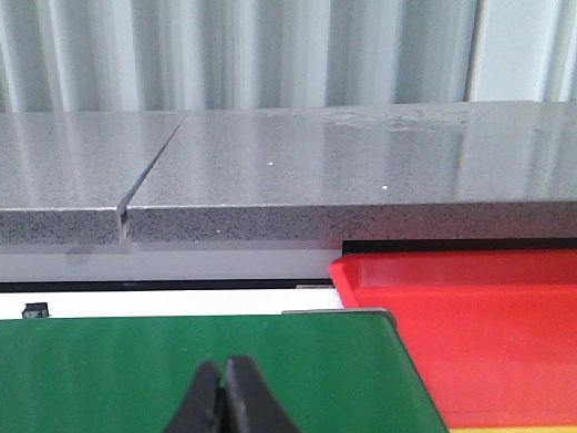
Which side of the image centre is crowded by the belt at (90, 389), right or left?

left

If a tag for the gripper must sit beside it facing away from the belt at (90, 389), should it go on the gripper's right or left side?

right

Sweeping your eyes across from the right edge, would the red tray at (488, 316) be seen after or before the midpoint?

before

